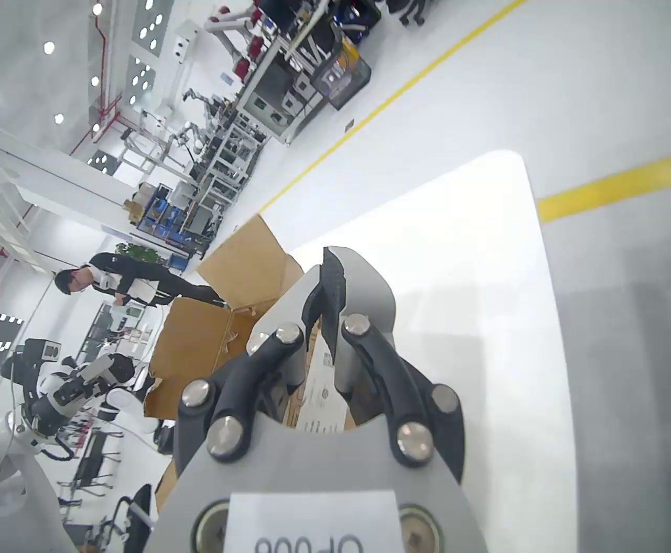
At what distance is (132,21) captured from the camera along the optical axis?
450.0 centimetres

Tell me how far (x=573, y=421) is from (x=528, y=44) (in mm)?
1759

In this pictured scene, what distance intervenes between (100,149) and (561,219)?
8023 millimetres

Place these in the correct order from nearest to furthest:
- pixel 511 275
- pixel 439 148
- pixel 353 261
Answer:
pixel 353 261, pixel 511 275, pixel 439 148

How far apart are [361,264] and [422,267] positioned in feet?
1.058

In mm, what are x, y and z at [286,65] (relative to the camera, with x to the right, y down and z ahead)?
(-546, -2656, 3201)

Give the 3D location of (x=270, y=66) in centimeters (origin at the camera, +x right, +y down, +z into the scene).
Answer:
(-74.8, -259.5, 315.1)

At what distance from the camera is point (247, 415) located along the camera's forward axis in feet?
0.202

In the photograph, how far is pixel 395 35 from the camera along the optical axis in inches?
93.81

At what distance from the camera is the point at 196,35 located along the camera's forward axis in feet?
14.763

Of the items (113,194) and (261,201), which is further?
(113,194)

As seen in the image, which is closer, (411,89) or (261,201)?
(411,89)

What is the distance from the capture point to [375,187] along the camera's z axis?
1.683m

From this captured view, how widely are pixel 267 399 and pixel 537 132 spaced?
137.5cm

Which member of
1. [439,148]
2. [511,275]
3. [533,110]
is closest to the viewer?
[511,275]

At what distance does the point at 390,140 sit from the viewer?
5.774ft

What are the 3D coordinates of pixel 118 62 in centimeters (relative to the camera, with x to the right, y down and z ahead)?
(-442.5, -434.3, 486.3)

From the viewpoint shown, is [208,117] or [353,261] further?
[208,117]

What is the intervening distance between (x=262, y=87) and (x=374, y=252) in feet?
12.054

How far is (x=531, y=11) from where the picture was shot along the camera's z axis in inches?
46.72

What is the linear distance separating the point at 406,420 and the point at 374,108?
2.536 meters

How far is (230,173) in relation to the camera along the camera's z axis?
494.7 cm

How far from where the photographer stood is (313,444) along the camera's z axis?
0.056m
